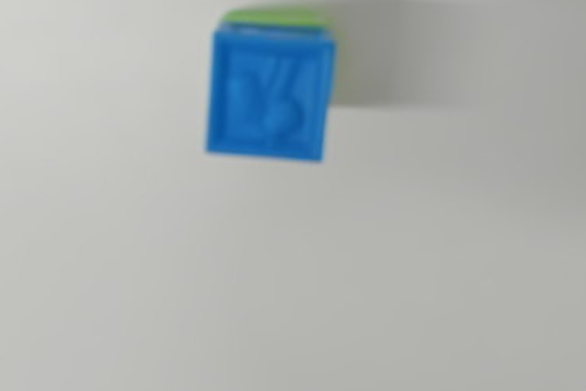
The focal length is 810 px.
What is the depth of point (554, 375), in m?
0.51
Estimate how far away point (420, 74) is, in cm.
45.4
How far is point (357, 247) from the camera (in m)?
0.48
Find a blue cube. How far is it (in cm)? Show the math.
Pixel: (271, 84)
Endpoints: (267, 156), (275, 27)
Size in the image = sqrt((275 - 267)^2 + (156 - 27)^2) = 129 px
Actual size: about 5.8 cm
Distance = focal length * actual size / size in the image = 810 * 5.8 / 129 = 36.4 cm
